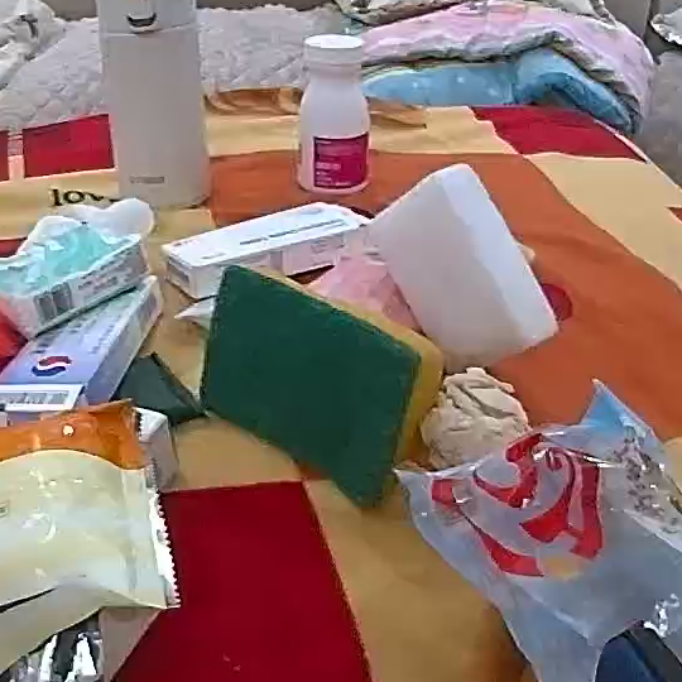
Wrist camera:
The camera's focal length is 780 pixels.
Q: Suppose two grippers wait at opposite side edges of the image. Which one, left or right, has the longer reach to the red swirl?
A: left
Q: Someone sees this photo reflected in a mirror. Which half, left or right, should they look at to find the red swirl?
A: left
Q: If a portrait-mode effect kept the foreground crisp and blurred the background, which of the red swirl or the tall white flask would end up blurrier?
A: the tall white flask
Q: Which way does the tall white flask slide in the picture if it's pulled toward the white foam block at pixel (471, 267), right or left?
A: right
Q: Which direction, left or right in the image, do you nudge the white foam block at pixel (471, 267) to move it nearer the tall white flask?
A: left
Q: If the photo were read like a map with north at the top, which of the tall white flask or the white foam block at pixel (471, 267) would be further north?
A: the tall white flask
